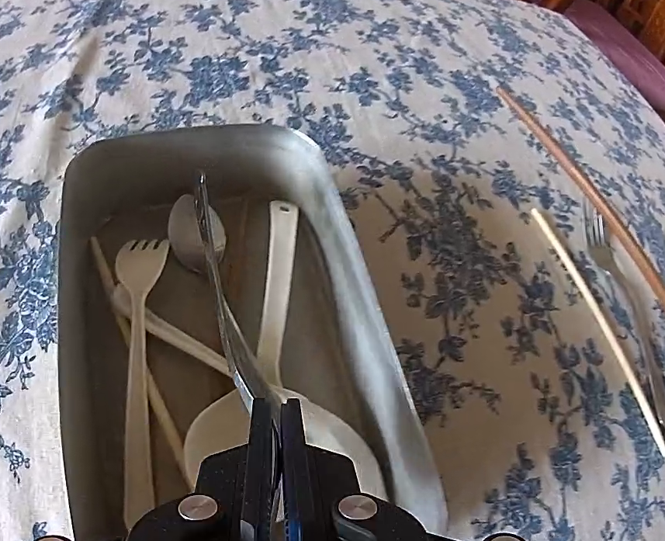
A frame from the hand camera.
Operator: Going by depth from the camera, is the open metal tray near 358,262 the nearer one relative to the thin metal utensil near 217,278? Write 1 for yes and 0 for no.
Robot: 1
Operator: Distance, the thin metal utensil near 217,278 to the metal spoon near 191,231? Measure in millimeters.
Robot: 30mm
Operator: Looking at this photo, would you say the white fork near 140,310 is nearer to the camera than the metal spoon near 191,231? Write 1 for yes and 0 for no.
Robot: 1
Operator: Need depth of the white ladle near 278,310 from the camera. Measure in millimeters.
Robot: 208mm
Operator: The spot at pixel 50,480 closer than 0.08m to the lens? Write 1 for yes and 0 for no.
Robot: 0
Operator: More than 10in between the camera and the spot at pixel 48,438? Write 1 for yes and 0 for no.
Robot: 0
